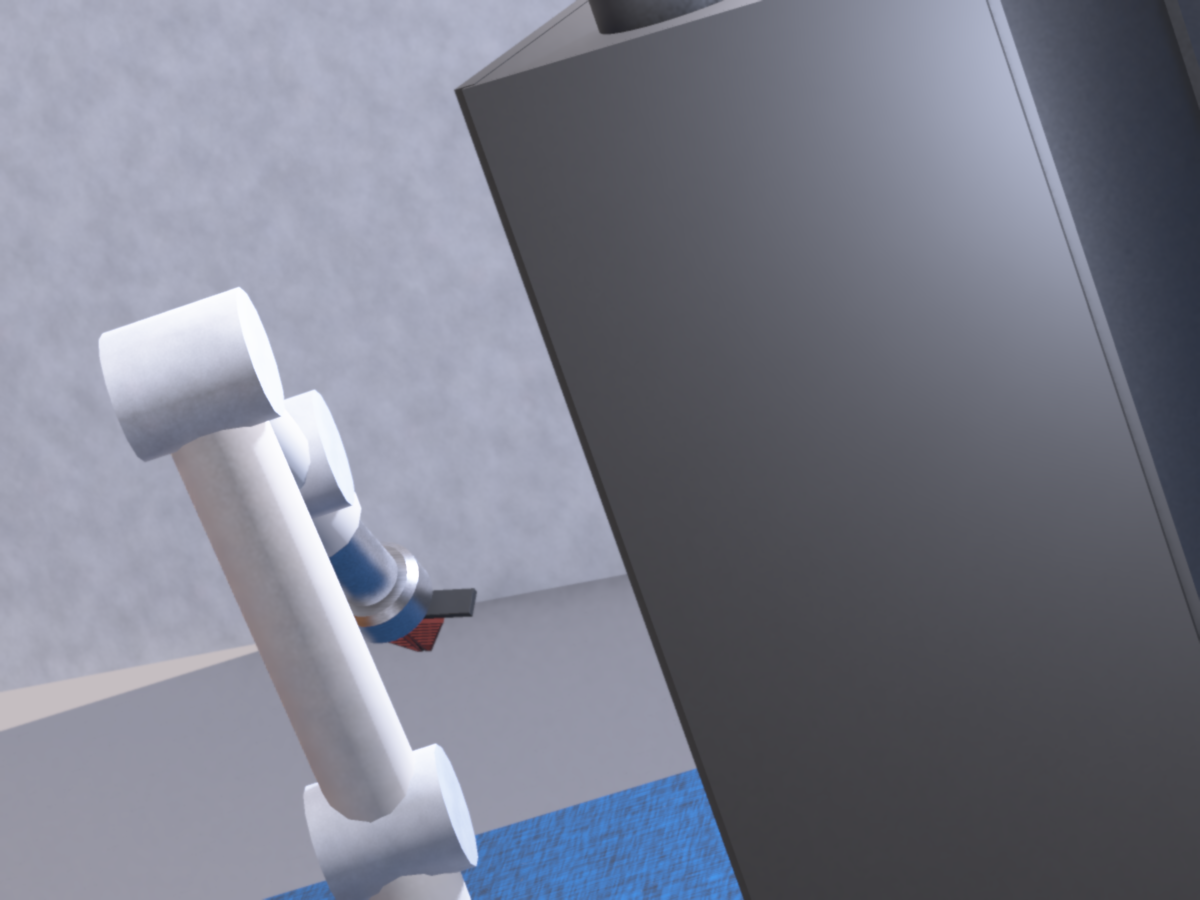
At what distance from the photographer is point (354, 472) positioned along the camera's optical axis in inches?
287.00

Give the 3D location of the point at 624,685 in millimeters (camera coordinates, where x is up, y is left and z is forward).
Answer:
(-315, -33, 6520)

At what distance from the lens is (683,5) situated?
2.27m

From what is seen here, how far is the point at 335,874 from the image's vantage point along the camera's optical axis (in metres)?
2.86

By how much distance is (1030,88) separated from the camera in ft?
7.25

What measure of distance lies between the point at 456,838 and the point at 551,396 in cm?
422.3

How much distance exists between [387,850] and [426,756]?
60 millimetres

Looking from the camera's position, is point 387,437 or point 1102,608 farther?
point 387,437

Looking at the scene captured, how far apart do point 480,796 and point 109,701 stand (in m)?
1.37

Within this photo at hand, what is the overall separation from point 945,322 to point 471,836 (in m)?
0.75

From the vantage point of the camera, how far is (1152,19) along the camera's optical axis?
2427mm

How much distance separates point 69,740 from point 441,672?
2.284ft

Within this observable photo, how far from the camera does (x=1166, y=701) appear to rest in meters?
2.28

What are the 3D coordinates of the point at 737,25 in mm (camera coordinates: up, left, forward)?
(195, -63, 2237)

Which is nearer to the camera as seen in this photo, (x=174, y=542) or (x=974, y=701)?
(x=974, y=701)

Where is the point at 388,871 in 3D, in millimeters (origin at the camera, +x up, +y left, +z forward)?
(-248, 124, 2863)

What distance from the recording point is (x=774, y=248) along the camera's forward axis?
2266 millimetres

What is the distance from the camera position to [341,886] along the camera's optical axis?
2.87m

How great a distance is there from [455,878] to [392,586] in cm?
32.3

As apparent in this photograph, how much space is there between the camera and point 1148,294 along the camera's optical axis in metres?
2.30
